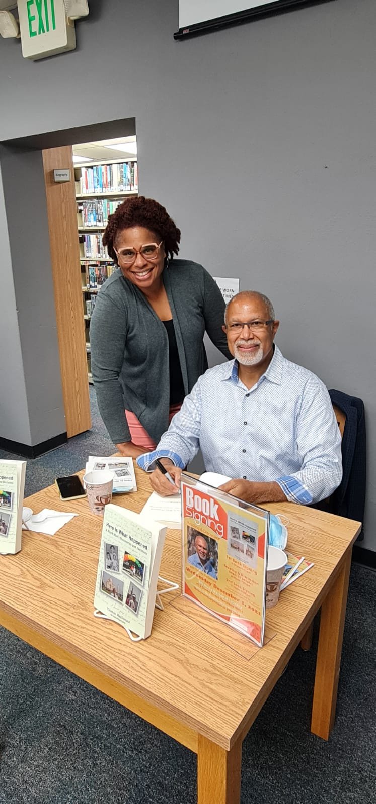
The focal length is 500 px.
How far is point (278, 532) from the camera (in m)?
1.225
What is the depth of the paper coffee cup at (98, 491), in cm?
141.2
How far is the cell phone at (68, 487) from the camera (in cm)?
155.9
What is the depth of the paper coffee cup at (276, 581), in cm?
103.2
